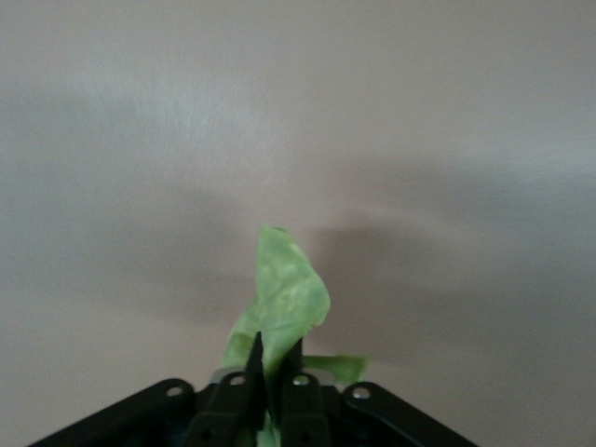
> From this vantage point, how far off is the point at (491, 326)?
10in
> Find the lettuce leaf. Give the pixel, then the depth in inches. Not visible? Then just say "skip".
(284, 293), 6in
